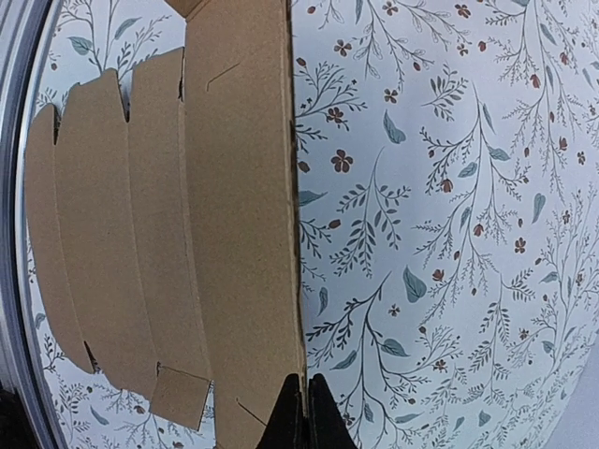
How far into the scene is pixel x=44, y=312, counting from the camera?
=> 23.0 centimetres.
please estimate depth for pixel x=537, y=123
=> 25.2 centimetres.
What's the range from the camera to pixel x=326, y=107?
=> 23.2 centimetres.
So how far away from us is pixel x=128, y=333 in this picture?
=> 22.7 centimetres.
Give me the depth of pixel x=40, y=361.
=> 23.6 centimetres.
Compute the depth of pixel x=83, y=231 in camera coordinates.
=> 21.7 centimetres.
Camera distance of pixel x=72, y=302?
=> 22.7 centimetres.
